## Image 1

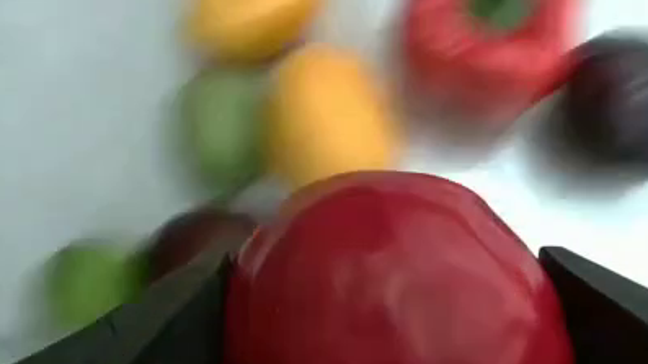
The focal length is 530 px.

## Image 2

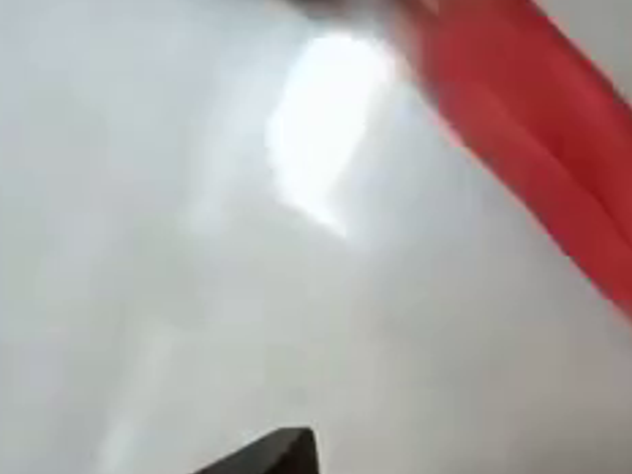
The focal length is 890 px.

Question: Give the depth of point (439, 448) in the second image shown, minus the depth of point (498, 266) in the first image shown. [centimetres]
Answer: 18.7 cm

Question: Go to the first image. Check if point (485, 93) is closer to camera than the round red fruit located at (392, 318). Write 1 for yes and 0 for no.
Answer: 0

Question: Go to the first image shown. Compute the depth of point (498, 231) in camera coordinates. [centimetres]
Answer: 8.6 cm

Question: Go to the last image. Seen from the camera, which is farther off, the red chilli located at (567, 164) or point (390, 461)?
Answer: point (390, 461)

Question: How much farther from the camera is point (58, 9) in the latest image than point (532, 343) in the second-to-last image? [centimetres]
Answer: 21.3 cm

